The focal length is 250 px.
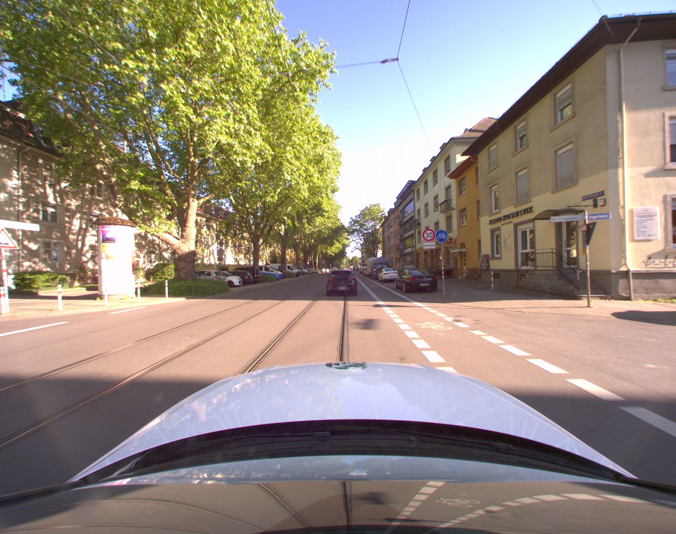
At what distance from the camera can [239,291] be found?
17.9m

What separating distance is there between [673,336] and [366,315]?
681 cm

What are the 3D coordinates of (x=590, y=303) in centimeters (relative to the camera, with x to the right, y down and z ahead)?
(888, 134, 905)

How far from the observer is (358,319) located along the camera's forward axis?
7.35 meters

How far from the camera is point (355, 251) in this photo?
69.9m

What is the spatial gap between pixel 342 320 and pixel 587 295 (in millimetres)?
9597

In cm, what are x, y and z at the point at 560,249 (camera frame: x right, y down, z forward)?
(1023, -75, 1188)

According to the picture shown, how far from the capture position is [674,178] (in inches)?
368

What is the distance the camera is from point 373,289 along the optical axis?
17.5 metres

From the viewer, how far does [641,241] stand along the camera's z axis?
9.48 meters

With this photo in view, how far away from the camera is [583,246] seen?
10695mm

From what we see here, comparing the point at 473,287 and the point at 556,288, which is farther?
the point at 473,287

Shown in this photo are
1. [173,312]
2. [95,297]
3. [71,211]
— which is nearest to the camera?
[173,312]

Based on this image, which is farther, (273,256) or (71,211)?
(273,256)

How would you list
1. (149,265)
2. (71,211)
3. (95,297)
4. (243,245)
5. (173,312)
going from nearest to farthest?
1. (173,312)
2. (95,297)
3. (71,211)
4. (149,265)
5. (243,245)

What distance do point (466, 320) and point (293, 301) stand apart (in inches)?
289

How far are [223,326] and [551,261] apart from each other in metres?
14.6

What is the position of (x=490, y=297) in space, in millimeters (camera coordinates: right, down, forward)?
(6356, 1381, 10888)

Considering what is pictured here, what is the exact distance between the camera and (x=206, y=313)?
29.7 ft

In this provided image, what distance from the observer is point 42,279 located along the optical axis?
1595cm

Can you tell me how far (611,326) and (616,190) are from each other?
21.4ft

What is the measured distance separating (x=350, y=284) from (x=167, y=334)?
27.7 ft

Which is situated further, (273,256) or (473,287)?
(273,256)
